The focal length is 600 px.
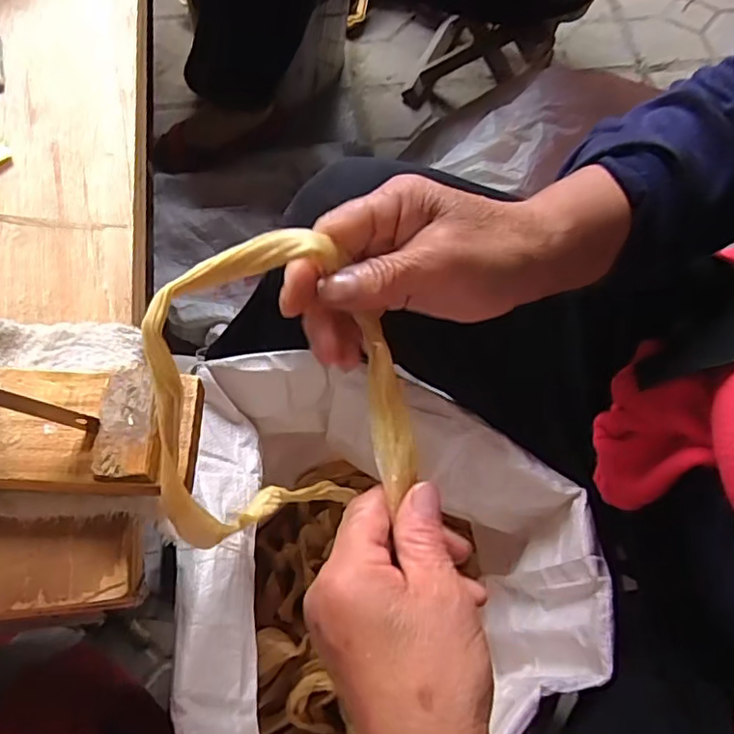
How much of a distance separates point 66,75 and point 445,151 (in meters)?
0.45

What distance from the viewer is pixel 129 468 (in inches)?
10.20

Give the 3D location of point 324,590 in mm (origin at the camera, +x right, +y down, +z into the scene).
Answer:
(-18, 88, 237)

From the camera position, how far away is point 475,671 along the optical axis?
228mm

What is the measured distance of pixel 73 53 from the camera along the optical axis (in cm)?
43.4

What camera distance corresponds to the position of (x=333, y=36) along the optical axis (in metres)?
1.03

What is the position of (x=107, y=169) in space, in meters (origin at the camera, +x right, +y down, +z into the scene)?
(-0.175, -0.134, 0.384)

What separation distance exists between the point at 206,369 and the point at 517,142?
463 millimetres

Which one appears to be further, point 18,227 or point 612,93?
point 612,93

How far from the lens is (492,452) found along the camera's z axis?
1.522ft

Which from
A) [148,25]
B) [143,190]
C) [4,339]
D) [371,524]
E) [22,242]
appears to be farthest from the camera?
[148,25]

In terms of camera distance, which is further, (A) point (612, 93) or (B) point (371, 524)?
(A) point (612, 93)

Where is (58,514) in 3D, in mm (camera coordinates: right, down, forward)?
(-152, 73, 277)

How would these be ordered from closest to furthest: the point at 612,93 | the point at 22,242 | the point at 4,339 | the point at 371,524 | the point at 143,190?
the point at 371,524
the point at 4,339
the point at 22,242
the point at 143,190
the point at 612,93

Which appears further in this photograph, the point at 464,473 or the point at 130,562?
the point at 464,473

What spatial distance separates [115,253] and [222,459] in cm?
18.5

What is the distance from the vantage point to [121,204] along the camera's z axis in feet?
1.21

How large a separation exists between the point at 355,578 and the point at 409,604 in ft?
0.07

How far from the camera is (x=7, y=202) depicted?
363 mm

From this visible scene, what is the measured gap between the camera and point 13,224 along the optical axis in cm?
35.6

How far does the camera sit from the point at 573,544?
440mm

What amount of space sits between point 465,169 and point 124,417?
56.7cm

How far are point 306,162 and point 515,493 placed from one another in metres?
0.69
